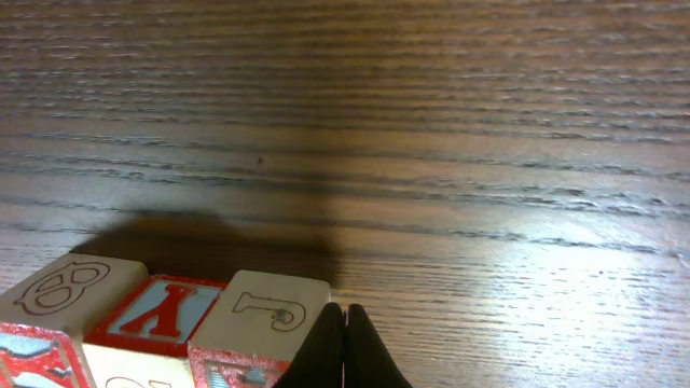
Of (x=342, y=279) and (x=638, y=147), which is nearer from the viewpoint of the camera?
(x=638, y=147)

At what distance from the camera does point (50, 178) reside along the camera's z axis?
108 mm

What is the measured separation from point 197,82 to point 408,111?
0.179 feet

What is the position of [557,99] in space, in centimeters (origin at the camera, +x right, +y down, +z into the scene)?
(5.0, -2.2, 8.0)

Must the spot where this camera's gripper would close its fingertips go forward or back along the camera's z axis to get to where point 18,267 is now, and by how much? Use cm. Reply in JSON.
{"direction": "forward", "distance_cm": 3.1}

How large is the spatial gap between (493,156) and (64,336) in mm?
118

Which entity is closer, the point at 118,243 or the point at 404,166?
the point at 404,166

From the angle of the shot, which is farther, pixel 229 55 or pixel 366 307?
pixel 366 307

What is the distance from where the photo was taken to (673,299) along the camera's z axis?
0.311 ft

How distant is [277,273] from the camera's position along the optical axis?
109 mm

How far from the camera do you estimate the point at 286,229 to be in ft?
0.338

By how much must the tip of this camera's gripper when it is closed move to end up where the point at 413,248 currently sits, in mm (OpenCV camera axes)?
(21, -19, 5)

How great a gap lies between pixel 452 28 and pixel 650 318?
98 mm

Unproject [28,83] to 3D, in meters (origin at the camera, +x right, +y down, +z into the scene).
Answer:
(-0.088, -0.031, 0.097)

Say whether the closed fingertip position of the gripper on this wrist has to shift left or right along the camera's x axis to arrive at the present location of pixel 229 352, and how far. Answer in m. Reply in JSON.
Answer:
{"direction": "left", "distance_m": 0.026}

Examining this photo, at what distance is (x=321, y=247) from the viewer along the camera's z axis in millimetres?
104

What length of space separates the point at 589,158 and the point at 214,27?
0.317ft

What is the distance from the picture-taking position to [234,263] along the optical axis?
0.110 metres

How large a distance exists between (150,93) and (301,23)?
0.149ft

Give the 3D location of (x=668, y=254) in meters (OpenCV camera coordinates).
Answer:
(0.085, 0.016, 0.090)

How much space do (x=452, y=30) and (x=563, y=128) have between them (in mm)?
35

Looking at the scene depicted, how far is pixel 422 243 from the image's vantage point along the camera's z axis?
0.324ft

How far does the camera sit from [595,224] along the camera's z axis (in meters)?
0.090

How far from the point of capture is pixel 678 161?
82mm

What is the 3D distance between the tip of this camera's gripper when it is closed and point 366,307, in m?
0.017
